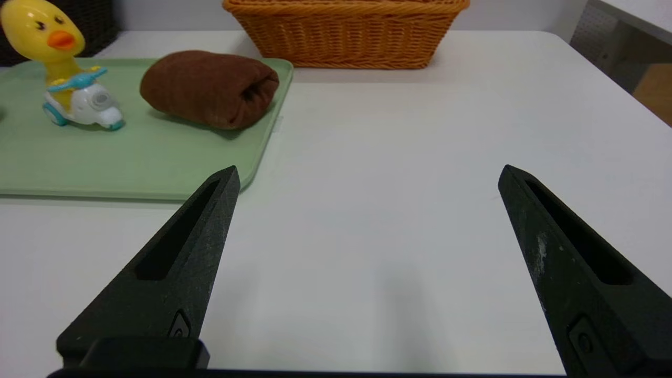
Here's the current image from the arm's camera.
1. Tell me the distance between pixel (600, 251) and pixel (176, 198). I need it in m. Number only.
0.271
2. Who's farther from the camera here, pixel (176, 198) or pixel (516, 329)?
pixel (176, 198)
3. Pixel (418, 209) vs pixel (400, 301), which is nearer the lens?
pixel (400, 301)
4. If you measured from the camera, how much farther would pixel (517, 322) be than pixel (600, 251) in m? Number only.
0.117
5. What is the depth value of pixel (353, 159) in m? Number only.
0.313
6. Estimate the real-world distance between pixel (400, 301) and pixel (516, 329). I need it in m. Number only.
0.067
